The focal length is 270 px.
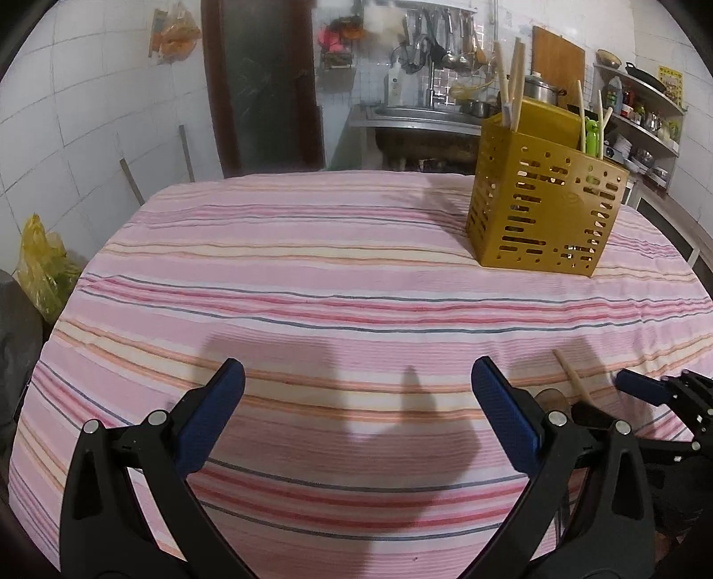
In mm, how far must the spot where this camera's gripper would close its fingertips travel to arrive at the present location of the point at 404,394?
47

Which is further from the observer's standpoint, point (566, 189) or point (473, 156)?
point (473, 156)

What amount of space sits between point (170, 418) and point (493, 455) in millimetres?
154

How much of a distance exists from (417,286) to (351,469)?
14.5cm

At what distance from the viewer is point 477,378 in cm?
10.6

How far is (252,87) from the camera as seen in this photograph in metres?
1.15

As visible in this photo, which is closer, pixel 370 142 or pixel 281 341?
pixel 281 341

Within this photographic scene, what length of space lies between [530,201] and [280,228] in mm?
244

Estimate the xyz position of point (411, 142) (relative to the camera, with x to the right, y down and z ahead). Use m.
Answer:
(0.209, -0.534, 0.927)

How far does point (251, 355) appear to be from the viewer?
0.17 meters

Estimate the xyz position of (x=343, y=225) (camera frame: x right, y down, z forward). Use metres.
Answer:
(-0.013, -0.061, 0.282)

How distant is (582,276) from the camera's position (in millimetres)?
222

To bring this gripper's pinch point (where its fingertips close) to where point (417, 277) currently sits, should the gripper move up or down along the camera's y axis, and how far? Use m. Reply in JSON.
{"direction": "up", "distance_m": 0.041}

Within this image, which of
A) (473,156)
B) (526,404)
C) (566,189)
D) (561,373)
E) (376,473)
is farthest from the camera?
(473,156)

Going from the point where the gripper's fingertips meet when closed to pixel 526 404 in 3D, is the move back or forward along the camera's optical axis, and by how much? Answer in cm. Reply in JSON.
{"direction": "back", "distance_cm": 5.8}

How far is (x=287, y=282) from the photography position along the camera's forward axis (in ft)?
0.73

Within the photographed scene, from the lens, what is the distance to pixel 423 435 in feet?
0.44

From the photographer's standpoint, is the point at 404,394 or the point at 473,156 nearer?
the point at 404,394

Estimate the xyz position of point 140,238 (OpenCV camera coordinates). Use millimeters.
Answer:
(-284, -59, 277)

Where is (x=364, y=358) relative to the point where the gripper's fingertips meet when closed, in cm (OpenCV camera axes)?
(0.5, 1.2, 4.0)

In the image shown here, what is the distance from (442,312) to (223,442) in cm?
17.1

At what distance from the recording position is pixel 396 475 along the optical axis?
0.382 ft

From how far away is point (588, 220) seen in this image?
18.8 centimetres

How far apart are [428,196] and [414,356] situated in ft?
0.77

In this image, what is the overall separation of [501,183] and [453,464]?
0.20m

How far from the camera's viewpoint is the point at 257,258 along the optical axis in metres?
0.24

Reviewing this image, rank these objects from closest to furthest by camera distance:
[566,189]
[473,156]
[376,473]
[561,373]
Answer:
[376,473]
[561,373]
[566,189]
[473,156]
